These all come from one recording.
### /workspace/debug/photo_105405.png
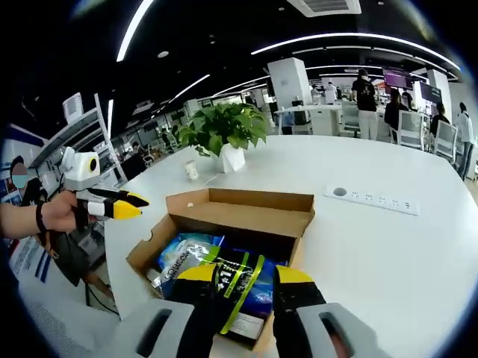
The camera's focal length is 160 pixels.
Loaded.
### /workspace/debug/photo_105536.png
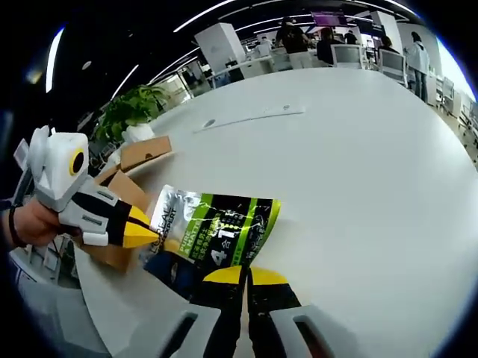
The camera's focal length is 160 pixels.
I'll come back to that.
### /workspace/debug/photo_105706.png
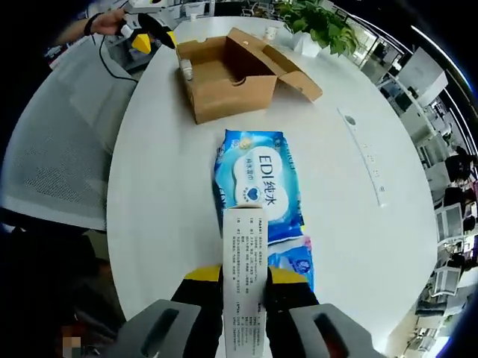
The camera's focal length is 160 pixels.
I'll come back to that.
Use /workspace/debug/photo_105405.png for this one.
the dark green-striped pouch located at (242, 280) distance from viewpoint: 180 mm
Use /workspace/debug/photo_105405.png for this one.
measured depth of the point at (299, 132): 3921 mm
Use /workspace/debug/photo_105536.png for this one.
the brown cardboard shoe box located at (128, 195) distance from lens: 220 mm
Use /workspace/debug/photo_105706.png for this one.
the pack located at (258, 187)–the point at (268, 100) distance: 198 mm
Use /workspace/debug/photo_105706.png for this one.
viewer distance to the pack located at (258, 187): 213 mm
